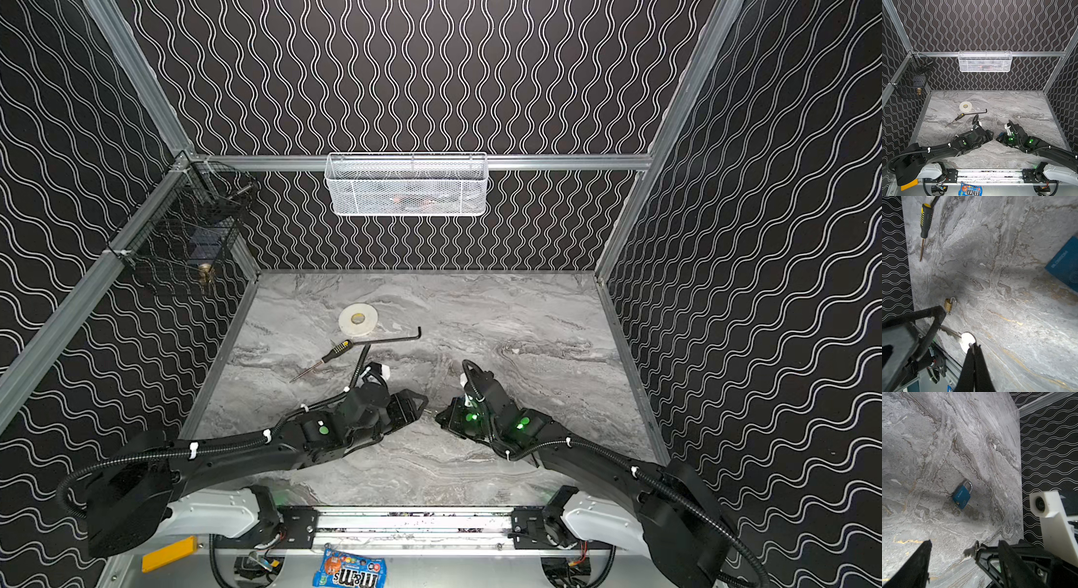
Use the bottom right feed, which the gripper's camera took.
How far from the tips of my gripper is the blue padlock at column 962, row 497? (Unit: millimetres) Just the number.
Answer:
142
